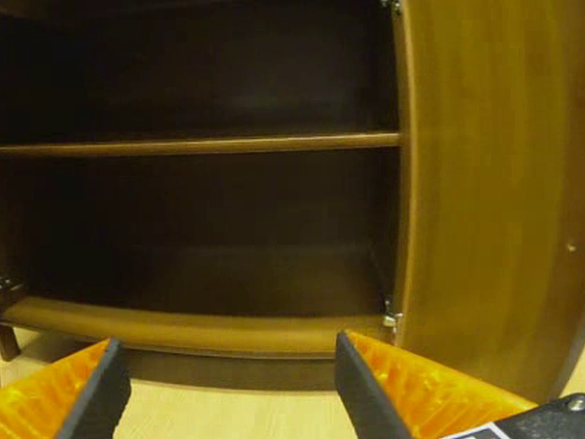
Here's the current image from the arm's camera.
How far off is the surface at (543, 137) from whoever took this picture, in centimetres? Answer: 20.2 cm
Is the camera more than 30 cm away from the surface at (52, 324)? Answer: yes
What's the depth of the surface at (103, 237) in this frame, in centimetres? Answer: 92.1 cm
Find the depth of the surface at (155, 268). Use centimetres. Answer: 81.0 cm
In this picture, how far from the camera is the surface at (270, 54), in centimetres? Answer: 78.5 cm
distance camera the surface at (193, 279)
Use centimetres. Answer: 76.4 cm
